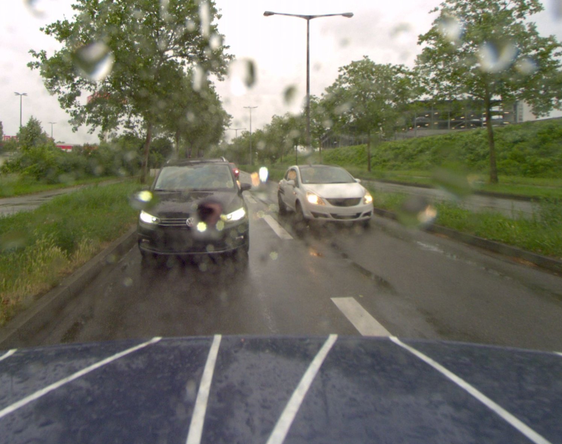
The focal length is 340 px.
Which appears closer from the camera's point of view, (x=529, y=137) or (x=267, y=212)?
(x=267, y=212)

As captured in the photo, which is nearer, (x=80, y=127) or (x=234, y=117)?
(x=80, y=127)

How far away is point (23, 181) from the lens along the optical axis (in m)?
17.5

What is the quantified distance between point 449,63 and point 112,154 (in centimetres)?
2826

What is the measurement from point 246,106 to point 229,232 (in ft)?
165

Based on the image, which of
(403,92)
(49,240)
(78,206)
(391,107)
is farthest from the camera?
(403,92)

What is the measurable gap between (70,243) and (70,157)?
74.5ft

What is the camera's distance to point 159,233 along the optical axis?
15.9 ft

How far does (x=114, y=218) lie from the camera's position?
8.95 m

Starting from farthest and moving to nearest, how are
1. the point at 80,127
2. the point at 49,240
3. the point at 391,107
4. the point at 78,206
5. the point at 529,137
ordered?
the point at 529,137 > the point at 391,107 > the point at 80,127 > the point at 78,206 > the point at 49,240

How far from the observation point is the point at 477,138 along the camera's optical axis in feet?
145

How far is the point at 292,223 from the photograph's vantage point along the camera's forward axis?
30.9 ft

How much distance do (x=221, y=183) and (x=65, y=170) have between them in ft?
68.5

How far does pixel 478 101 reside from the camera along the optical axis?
22.3 meters

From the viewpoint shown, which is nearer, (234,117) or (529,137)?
(529,137)

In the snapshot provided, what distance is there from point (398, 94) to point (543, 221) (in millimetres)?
28030

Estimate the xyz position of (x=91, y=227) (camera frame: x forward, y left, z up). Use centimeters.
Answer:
(689, 411, -17)

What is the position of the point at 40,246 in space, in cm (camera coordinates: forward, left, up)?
(485, 374, -42)

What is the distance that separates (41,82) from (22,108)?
46.2 m

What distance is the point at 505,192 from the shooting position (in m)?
17.5

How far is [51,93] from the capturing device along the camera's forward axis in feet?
37.8

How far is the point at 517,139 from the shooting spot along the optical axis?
37671mm

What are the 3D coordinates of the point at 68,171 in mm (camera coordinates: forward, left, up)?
(23201, 16130, 3606)
